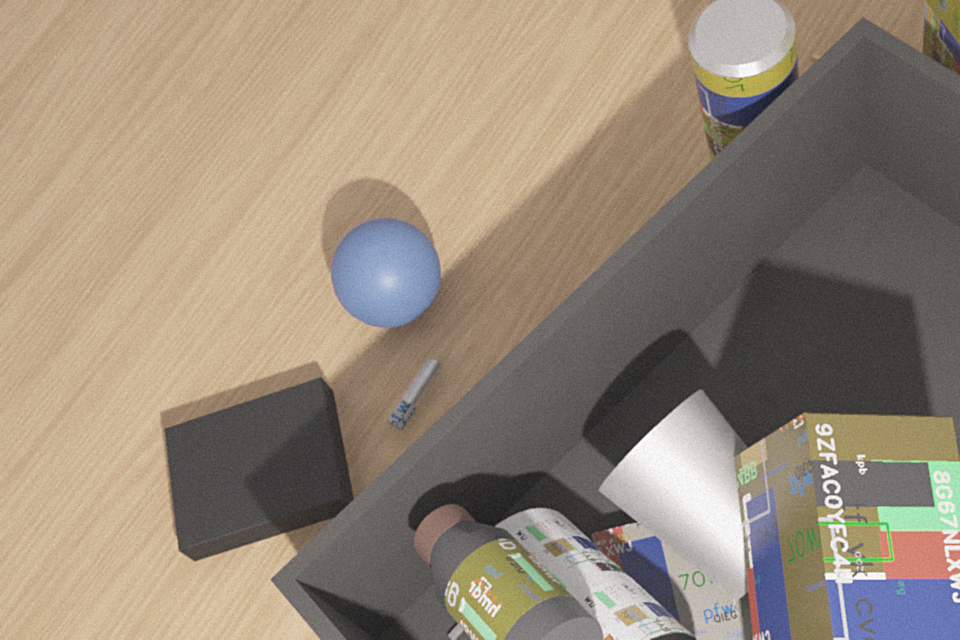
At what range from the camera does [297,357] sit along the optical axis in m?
0.815

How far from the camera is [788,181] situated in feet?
2.351

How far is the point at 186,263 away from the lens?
0.868 metres

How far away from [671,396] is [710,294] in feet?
0.196

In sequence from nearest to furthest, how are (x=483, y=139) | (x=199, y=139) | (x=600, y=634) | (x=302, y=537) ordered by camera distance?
(x=600, y=634) < (x=302, y=537) < (x=483, y=139) < (x=199, y=139)

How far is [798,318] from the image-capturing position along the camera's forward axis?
74.1 cm

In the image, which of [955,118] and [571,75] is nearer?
[955,118]

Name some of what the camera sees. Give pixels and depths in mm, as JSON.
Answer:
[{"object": "cup", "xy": [688, 490], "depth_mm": 624}, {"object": "box", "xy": [257, 470], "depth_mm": 761}]

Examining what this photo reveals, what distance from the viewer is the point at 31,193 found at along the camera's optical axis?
0.928 m

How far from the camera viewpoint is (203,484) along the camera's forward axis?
766 mm

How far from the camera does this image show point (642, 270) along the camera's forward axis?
0.665 m

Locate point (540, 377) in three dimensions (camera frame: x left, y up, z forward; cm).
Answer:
(-3.0, -2.8, 66.2)

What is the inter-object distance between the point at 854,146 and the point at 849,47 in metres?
0.088

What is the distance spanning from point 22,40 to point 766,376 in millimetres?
609

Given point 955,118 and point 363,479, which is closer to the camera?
point 955,118

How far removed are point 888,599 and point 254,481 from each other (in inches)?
14.32

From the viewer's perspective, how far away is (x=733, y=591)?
0.632 m

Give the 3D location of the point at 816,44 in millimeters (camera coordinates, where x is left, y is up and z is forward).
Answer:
(-204, 167, 821)
